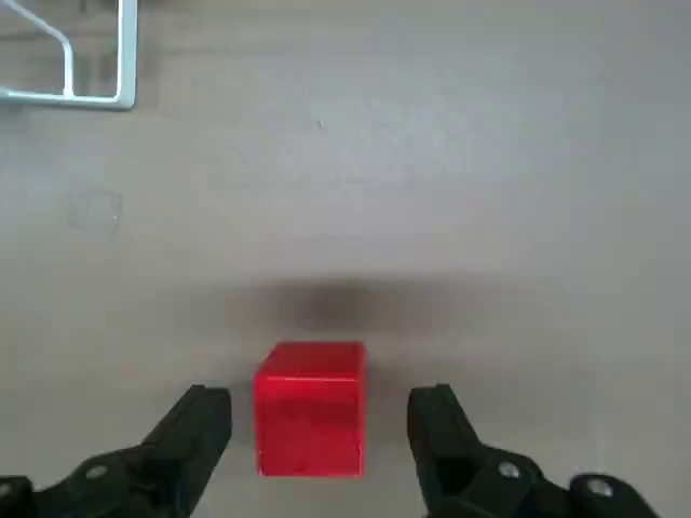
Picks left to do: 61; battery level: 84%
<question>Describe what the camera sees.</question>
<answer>A red block sits on a plain greyish surface, between two black gripper fingers that reach in from the bottom of the view. Part of a pale metal or plastic frame shows in the top left corner. Soft shadows fall on the surface around the block.</answer>
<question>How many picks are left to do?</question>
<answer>There are 61 picks left to do.</answer>
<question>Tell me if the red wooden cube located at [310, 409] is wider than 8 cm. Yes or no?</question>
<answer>No.</answer>
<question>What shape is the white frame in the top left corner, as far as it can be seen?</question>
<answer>Angular, with a squared corner</answer>
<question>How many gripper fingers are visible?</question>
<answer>Two gripper fingers are visible.</answer>
